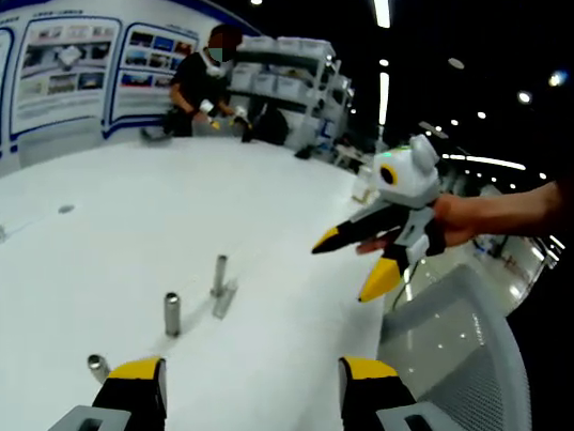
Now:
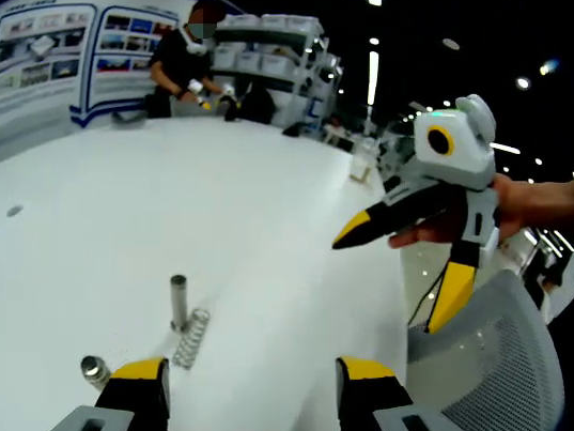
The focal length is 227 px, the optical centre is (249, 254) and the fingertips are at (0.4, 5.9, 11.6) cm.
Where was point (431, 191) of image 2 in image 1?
[386, 211]
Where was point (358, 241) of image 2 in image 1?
[329, 248]
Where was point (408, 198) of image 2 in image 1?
[369, 217]
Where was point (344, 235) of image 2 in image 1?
[319, 244]
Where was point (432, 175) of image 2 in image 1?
[388, 200]
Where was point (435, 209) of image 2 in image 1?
[390, 224]
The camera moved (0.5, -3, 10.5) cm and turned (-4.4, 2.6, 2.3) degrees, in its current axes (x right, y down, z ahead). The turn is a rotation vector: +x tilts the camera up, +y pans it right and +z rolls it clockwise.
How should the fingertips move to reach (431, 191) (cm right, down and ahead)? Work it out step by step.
Match in image 1: (386, 211)
Lens distortion: too large to triangulate
Depth ≈ 15.3 cm
Right of the camera ≈ 16.7 cm
Down from the camera ≈ -5.7 cm
Offset = (right, down, depth) − fingertips = (16.7, -5.7, 15.3) − (0.4, 5.9, 11.6) = (16.3, -11.6, 3.7) cm
Would closing now pinch that exact spot? no
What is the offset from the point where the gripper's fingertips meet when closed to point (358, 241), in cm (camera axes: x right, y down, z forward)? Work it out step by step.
Match in image 1: (329, 248)
Lens distortion: too large to triangulate
Depth ≈ 19.7 cm
Right of the camera ≈ 10.3 cm
Down from the camera ≈ -1.2 cm
Offset = (right, down, depth) − fingertips = (10.3, -1.2, 19.7) − (0.4, 5.9, 11.6) = (9.9, -7.1, 8.1) cm
Would closing now pinch that exact spot? no
